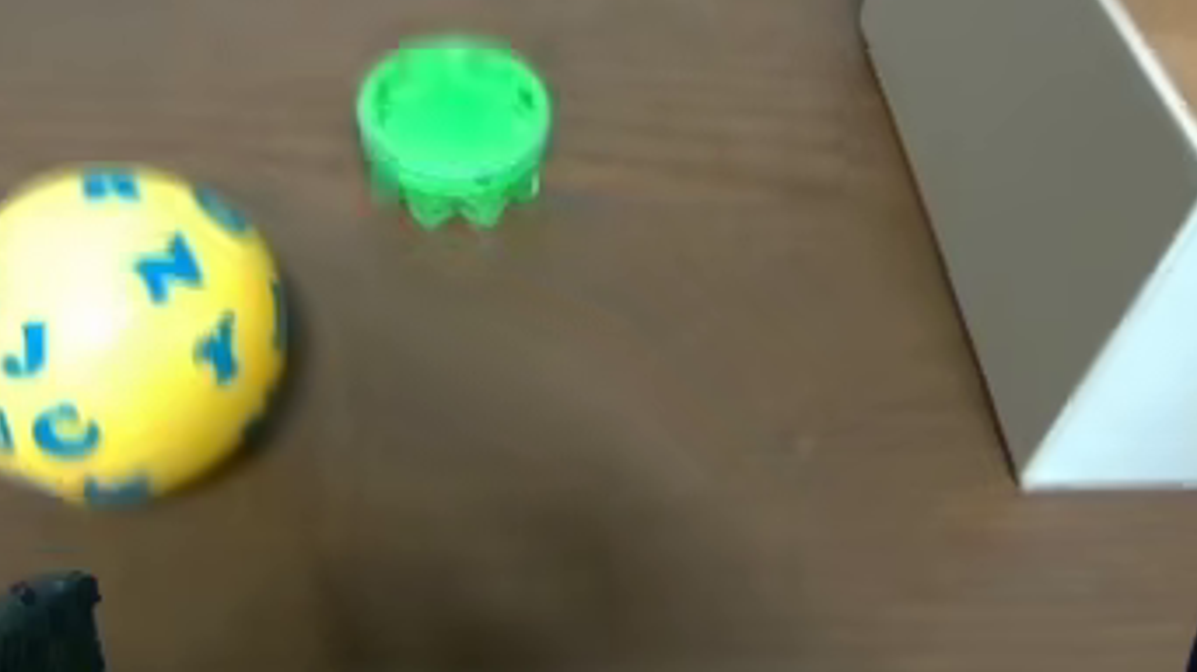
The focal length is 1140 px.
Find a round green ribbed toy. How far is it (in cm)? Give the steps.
Pixel: (456, 110)
Edges: (362, 131), (547, 131)
Apparent size = 547 - 362 = 185 px
Real size ~ 4.9 cm
Distance from the camera = focal length * real size / apparent size = 1140 * 4.9 / 185 = 30.2 cm
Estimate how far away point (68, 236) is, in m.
0.208
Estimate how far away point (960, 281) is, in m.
0.309
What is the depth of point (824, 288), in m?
0.309
